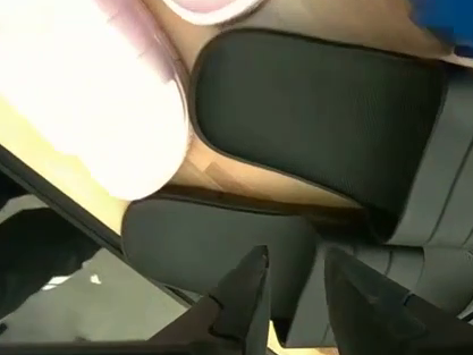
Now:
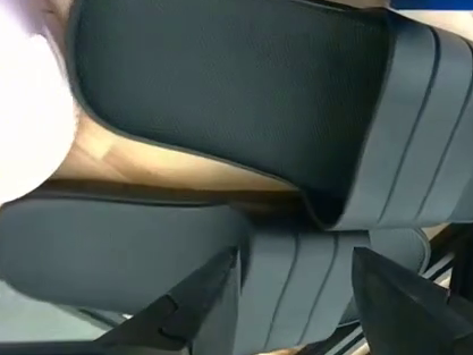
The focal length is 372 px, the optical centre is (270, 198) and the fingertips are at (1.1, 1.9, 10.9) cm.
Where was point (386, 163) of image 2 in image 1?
[437, 187]
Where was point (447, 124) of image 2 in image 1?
out of view
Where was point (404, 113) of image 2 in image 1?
[455, 144]
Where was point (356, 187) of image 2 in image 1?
[408, 206]
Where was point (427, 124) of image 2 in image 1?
out of view
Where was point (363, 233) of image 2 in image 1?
[417, 249]
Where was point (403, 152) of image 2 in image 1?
[454, 178]
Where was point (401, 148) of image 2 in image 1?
[452, 174]
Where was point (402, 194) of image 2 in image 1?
[453, 216]
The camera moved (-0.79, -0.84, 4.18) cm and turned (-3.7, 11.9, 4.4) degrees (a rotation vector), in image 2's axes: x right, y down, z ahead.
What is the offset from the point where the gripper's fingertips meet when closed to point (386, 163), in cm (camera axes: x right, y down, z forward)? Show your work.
Match in image 1: (437, 187)
Lens distortion: small
With the camera's turn undone = (437, 187) rotated by (3.7, -11.9, -4.4) degrees = (349, 155)
Disparity in x = 349 - 386 = -37 px
Pixels from centre = 349 - 270 = 79 px
Depth = (focal length * move right - pixels from centre * move ahead) / disparity = (372 * (-0.79) - 79 * 4.18) / (-37) = (-293.88 - 330.22) / (-37) = -624.1 / (-37) = 16.9 cm
Right of the camera = (x - centre x) * depth / focal length = (386 - 270) * 16.9 / 372 = 5.3 cm
Down from the camera = (y - centre y) * depth / focal length = (163 - 198) * 16.9 / 372 = -1.6 cm
From the fingertips = (right, down, depth) - fingertips = (5.3, -1.6, 16.9) - (1.1, 1.9, 10.9) = (4.2, -3.5, 6.0) cm
Between the fingers? no
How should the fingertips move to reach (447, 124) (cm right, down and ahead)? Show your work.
Match in image 1: out of view, so can't triangulate
Depth ≈ 18.2 cm
Right of the camera = (x - centre x) * depth / focal length = (447 - 270) * 18.2 / 372 = 8.7 cm
Down from the camera = (y - centre y) * depth / focal length = (124 - 198) * 18.2 / 372 = -3.6 cm
From the fingertips = (right, down, depth) - fingertips = (8.7, -3.6, 18.2) - (1.1, 1.9, 10.9) = (7.6, -5.5, 7.3) cm
Between the fingers? no
